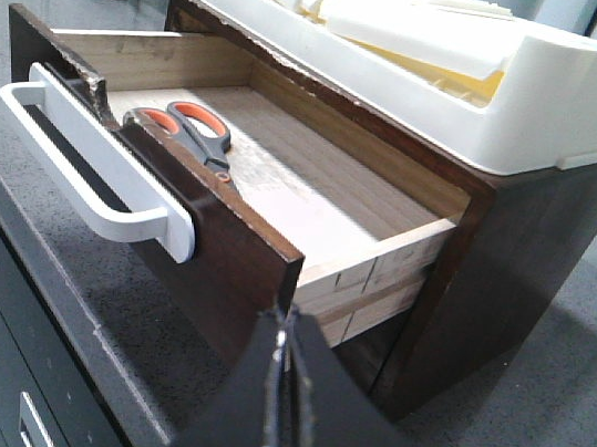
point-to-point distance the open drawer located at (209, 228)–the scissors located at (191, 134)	18 centimetres.
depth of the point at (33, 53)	36 centimetres.
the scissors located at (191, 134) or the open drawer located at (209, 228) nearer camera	The open drawer.
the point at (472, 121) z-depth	29 centimetres.
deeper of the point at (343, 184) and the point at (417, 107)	The point at (343, 184).
